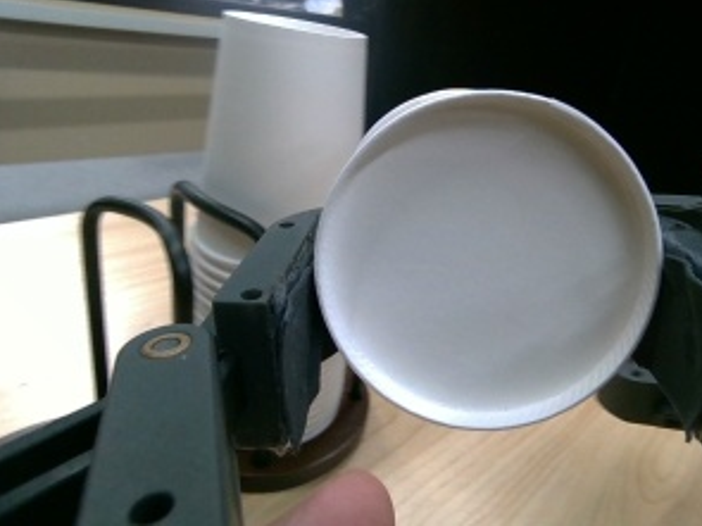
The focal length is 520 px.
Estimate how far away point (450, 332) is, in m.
0.093
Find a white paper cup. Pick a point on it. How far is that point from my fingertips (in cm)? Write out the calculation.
Where the fingertips would meet: at (467, 274), depth ≈ 11.4 cm
White paper cup: at (489, 241), depth ≈ 9.3 cm
Forward = object depth - fingertip depth = 9.3 - 11.4 = -2.1 cm
Right of the fingertips ≈ 0.2 cm
Down from the fingertips ≈ -0.7 cm
Distance = sqrt(forward^2 + right^2 + down^2) = sqrt((-2.1)^2 + 0.2^2 + (-0.7)^2) = 2.2 cm
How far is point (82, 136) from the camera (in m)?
1.367
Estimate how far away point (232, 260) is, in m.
0.202
